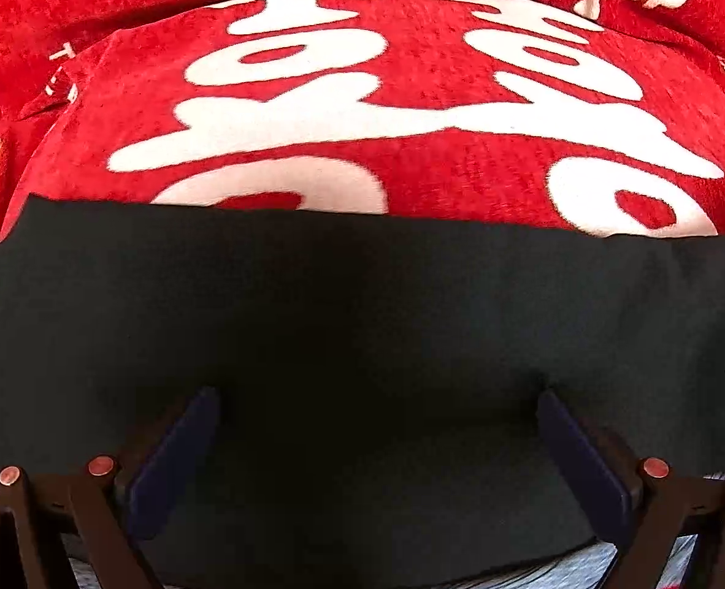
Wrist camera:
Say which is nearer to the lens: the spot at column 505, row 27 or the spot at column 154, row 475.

The spot at column 154, row 475 is in front.

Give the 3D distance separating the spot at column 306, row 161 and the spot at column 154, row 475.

Estimated: 14.8 cm.

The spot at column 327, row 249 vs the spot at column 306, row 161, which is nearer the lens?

The nearer one is the spot at column 327, row 249.

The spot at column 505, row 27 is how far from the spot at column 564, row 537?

About 32.4 cm.

